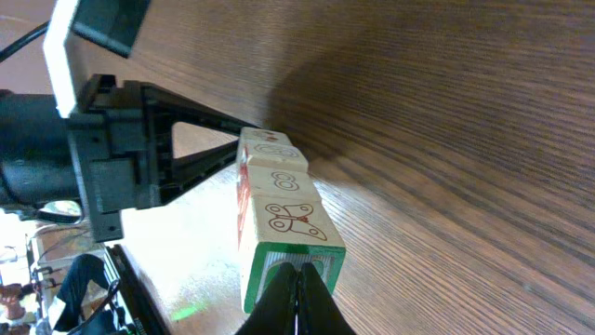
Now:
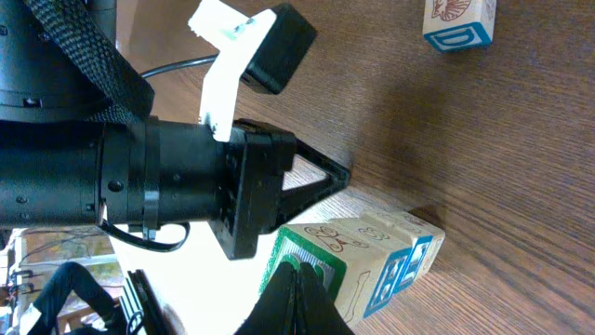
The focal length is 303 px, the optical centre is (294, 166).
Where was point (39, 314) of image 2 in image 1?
[64, 304]
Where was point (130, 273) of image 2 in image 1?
[109, 248]
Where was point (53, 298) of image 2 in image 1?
[73, 288]
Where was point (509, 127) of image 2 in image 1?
[350, 31]
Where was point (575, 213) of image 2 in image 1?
[402, 103]
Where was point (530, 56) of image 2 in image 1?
out of view
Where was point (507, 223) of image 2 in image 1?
[356, 127]
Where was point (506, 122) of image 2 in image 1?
[348, 26]
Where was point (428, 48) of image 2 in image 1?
out of view
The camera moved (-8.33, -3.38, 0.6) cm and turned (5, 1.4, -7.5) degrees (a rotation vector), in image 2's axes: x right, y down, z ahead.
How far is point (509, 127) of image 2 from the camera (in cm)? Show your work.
In image 1: (350, 31)
Lens distortion: small
Corrected for the turn = (350, 31) rotated by (-5, -1.4, 7.5) degrees = (355, 70)
Shift in x = 355 - 509 = -154 px
Pixels from centre = 355 - 294 = 61 px
Depth = (focal length * move right - pixels from centre * move ahead) / shift = (303 * (-8.33) - 61 * 0.6) / (-154) = (-2523.99 - 36.6) / (-154) = -2560.59 / (-154) = 16.6 cm
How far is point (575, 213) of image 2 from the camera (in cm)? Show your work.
In image 1: (402, 103)
Lens distortion: small
Corrected for the turn = (402, 103) rotated by (-5, -1.4, 7.5) degrees = (398, 144)
Shift in x = 398 - 575 = -177 px
Pixels from centre = 398 - 294 = 104 px
Depth = (focal length * move right - pixels from centre * move ahead) / shift = (303 * (-8.33) - 104 * 0.6) / (-177) = (-2523.99 - 62.4) / (-177) = -2586.39 / (-177) = 14.6 cm
